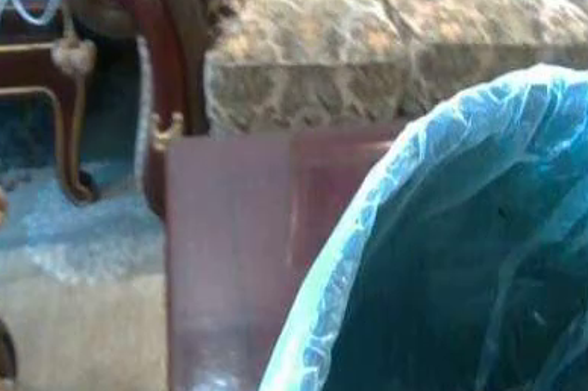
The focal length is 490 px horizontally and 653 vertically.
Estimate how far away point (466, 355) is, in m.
0.295
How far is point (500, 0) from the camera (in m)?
1.344
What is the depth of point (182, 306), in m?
0.658
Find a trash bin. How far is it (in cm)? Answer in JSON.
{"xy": [517, 311], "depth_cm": 28.3}
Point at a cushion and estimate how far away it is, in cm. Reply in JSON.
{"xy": [311, 50], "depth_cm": 122.5}
